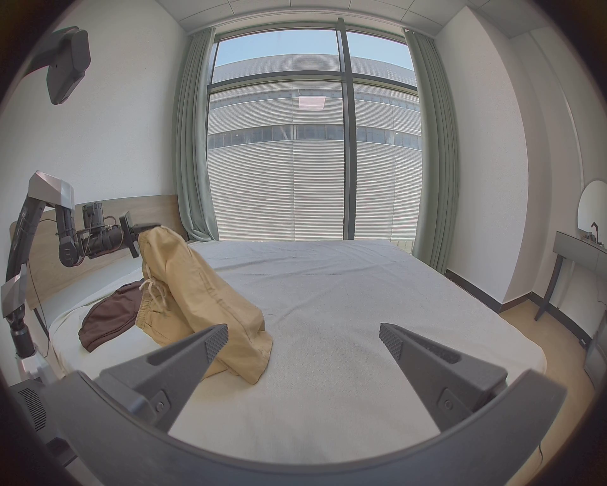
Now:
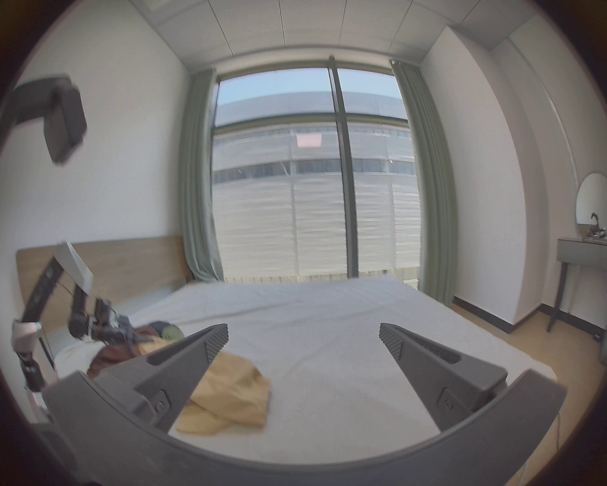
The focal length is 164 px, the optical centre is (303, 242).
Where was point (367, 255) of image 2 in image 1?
[364, 225]
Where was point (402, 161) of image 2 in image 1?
[408, 134]
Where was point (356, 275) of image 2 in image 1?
[351, 239]
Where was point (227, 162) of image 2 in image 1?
[224, 125]
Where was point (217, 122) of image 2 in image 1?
[214, 80]
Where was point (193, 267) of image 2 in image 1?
[187, 226]
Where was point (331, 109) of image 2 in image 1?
[337, 70]
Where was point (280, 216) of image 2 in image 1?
[278, 179]
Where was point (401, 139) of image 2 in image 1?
[409, 111]
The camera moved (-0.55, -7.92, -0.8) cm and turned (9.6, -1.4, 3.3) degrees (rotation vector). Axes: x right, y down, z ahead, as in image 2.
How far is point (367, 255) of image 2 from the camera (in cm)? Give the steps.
Match in image 1: (364, 225)
Lens distortion: small
With the camera's turn undone = (364, 225) rotated by (-9.6, 1.4, -3.3) degrees = (368, 249)
Parallax in y = 249 - 255 = -6 px, too small to triangulate
Depth ≈ 151.8 cm
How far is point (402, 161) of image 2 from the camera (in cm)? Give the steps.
Match in image 1: (408, 134)
Lens distortion: too large to triangulate
Depth ≈ 146.2 cm
